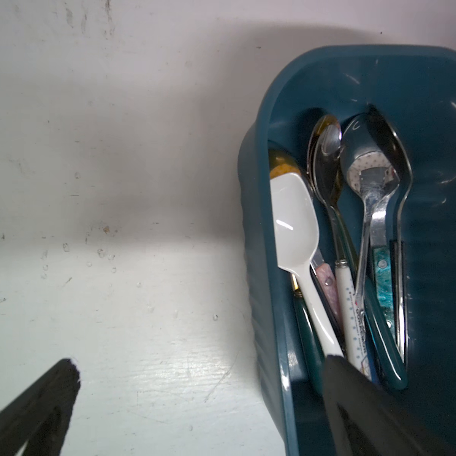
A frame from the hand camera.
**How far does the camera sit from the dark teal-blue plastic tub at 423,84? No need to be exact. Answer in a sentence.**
The z-distance from the camera to the dark teal-blue plastic tub is 17 cm.

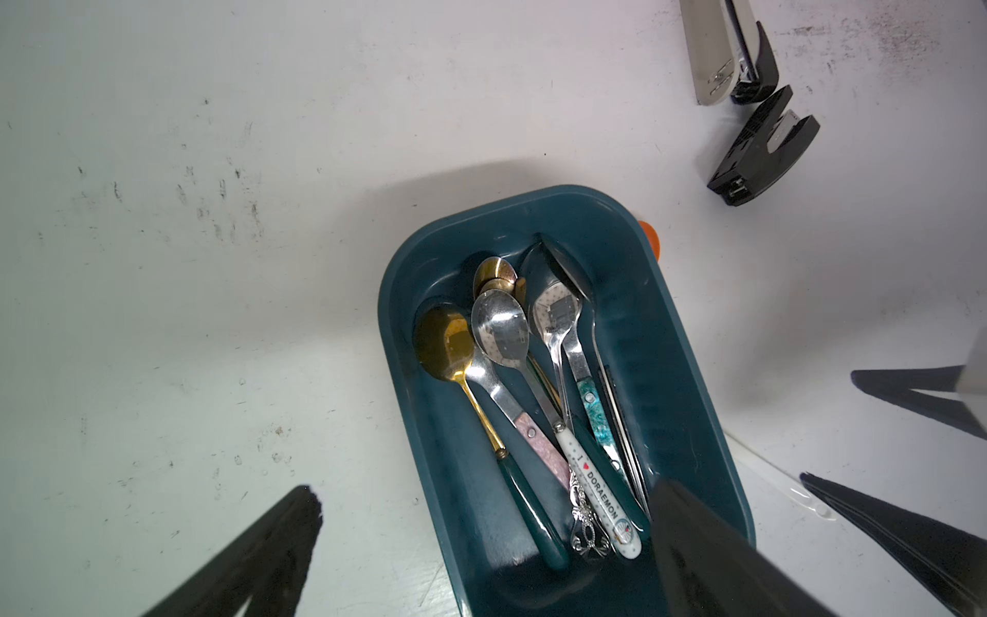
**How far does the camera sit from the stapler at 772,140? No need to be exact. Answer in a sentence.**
The z-distance from the camera to the stapler at 772,140 is 29 cm.

